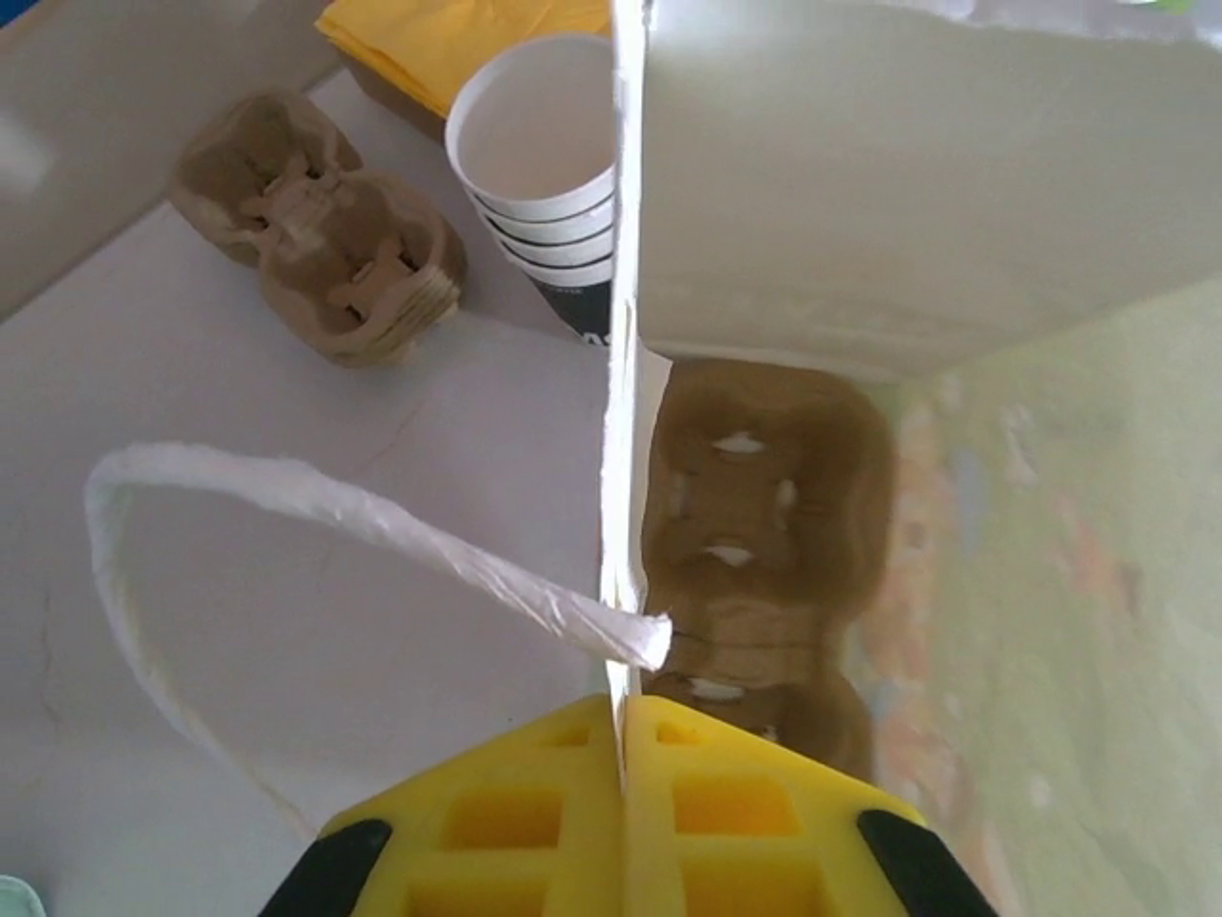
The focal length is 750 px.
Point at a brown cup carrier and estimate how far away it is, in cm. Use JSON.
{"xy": [358, 258], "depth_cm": 46.5}
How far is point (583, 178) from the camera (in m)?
0.298
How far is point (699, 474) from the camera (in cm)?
23.8
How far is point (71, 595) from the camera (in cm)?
47.1
